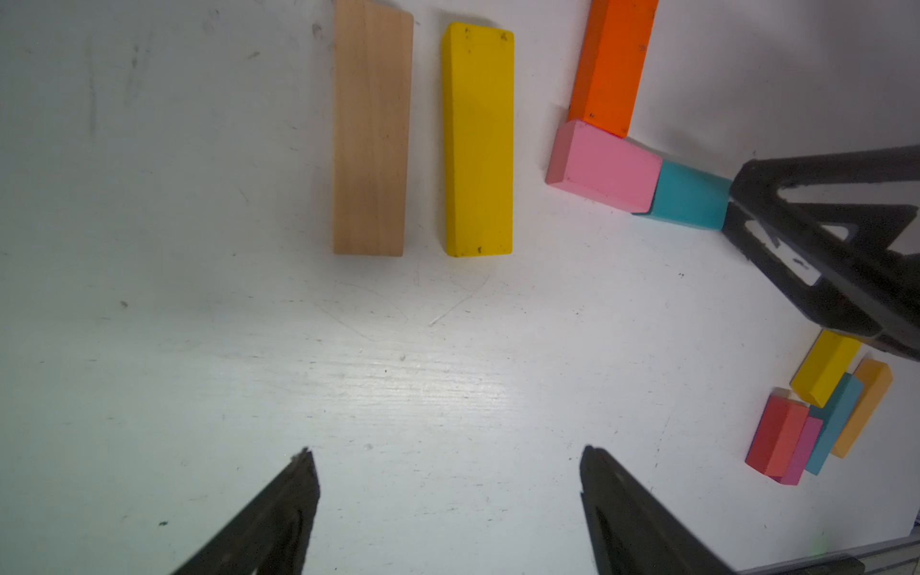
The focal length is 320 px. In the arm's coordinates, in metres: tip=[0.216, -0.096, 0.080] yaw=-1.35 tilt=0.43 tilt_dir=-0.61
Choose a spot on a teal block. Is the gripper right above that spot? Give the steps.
Teal block: pixel (835, 414)
Where the gripper would land: (412, 366)
Offset right in the image ≈ 0.359 m
Offset up in the image ≈ -0.089 m
Image right, in the arm's axes = (cos(yaw), sin(yaw)) = (cos(-1.35), sin(-1.35)) = (0.219, -0.976)
Image up, in the arm's axes = (-sin(yaw), cos(yaw)) = (0.976, 0.219)
Move = offset right · image right + offset up · image up = 0.359 · (0.219, -0.976) + (-0.089) · (0.976, 0.219) = (-0.008, -0.370) m
New position = tip + move = (0.216, -0.096) + (-0.008, -0.370) = (0.208, -0.466) m
Length of the move = √((-0.008)² + (-0.370)²) = 0.370 m
Lined up (within 0.02 m)? 0.370 ≥ 0.02, so no
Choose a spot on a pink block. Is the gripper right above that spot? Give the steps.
Pink block: pixel (602, 168)
Where the gripper would land: (412, 366)
Offset right in the image ≈ 0.093 m
Offset up in the image ≈ 0.089 m
Image right, in the arm's axes = (cos(yaw), sin(yaw)) = (cos(-1.35), sin(-1.35)) = (0.219, -0.976)
Image up, in the arm's axes = (-sin(yaw), cos(yaw)) = (0.976, 0.219)
Move = offset right · image right + offset up · image up = 0.093 · (0.219, -0.976) + 0.089 · (0.976, 0.219) = (0.107, -0.071) m
New position = tip + move = (0.216, -0.096) + (0.107, -0.071) = (0.323, -0.167) m
Length of the move = √(0.107² + (-0.071)²) = 0.128 m
Lined up (within 0.02 m)? 0.128 ≥ 0.02, so no
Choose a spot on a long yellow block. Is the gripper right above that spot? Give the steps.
Long yellow block: pixel (832, 354)
Where the gripper would land: (412, 366)
Offset right in the image ≈ 0.340 m
Offset up in the image ≈ -0.036 m, after correcting for the viewing angle (in raw pixels, the point is above the landing spot)
Image right, in the arm's axes = (cos(yaw), sin(yaw)) = (cos(-1.35), sin(-1.35)) = (0.219, -0.976)
Image up, in the arm's axes = (-sin(yaw), cos(yaw)) = (0.976, 0.219)
Move = offset right · image right + offset up · image up = 0.340 · (0.219, -0.976) + (-0.036) · (0.976, 0.219) = (0.039, -0.340) m
New position = tip + move = (0.216, -0.096) + (0.039, -0.340) = (0.255, -0.436) m
Length of the move = √(0.039² + (-0.340)²) = 0.342 m
Lined up (within 0.02 m)? 0.342 ≥ 0.02, so no
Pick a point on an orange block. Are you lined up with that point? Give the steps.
Orange block: pixel (621, 20)
Where the gripper would land: (412, 366)
Offset right in the image ≈ 0.099 m
Offset up in the image ≈ 0.151 m
Image right, in the arm's axes = (cos(yaw), sin(yaw)) = (cos(-1.35), sin(-1.35)) = (0.219, -0.976)
Image up, in the arm's axes = (-sin(yaw), cos(yaw)) = (0.976, 0.219)
Move = offset right · image right + offset up · image up = 0.099 · (0.219, -0.976) + 0.151 · (0.976, 0.219) = (0.169, -0.064) m
New position = tip + move = (0.216, -0.096) + (0.169, -0.064) = (0.385, -0.160) m
Length of the move = √(0.169² + (-0.064)²) = 0.181 m
Lined up (within 0.02 m)? 0.181 ≥ 0.02, so no
